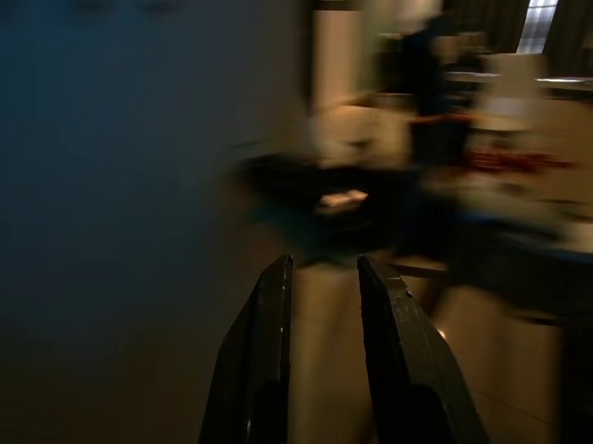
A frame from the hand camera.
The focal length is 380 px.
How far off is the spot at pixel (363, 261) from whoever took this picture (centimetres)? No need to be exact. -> 10 centimetres.
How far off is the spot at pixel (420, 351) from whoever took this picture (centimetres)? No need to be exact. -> 7 centimetres.
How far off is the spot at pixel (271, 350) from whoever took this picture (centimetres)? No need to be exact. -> 7 centimetres.
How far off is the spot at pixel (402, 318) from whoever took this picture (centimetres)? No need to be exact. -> 8 centimetres.
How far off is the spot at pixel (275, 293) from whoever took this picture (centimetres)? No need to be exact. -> 9 centimetres.
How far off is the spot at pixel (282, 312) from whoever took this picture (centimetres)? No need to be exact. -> 8 centimetres.
